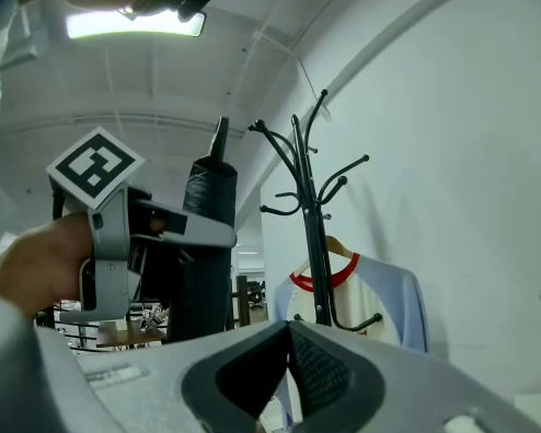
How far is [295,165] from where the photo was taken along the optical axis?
0.51 meters

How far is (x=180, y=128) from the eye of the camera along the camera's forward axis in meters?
2.48

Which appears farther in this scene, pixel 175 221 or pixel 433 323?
pixel 433 323

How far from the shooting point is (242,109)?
230.2 centimetres

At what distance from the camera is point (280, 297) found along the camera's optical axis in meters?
0.52

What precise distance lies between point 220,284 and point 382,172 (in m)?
0.68

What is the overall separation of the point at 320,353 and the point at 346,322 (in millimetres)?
403

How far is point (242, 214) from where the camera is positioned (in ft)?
8.86

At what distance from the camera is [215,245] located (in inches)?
6.39

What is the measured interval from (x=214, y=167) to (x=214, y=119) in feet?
9.27

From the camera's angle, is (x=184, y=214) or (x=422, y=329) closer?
(x=184, y=214)

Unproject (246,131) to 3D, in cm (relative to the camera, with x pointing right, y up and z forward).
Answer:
(-40.1, 139.7, 262.2)

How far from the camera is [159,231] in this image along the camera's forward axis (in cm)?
13.4

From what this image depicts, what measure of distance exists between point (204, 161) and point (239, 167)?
107.79 inches

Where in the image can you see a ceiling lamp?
(135, 23)

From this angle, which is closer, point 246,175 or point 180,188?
point 246,175

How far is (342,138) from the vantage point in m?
0.78

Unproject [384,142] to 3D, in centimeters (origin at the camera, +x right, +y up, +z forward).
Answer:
(45.0, 31.3, 55.8)
